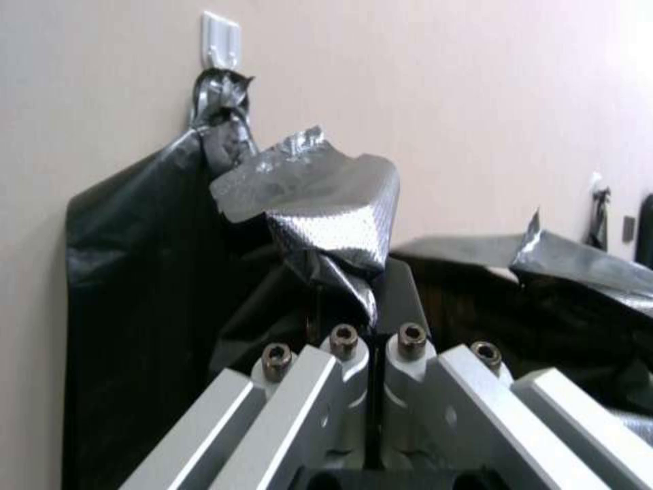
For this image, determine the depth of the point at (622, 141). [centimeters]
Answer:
138.2 cm
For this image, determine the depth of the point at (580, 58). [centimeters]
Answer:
102.6 cm
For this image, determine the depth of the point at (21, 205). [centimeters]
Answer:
29.0 cm
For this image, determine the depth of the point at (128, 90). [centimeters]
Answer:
33.1 cm
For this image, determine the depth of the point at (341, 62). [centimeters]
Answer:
48.2 cm
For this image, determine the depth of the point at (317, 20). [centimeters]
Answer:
45.1 cm
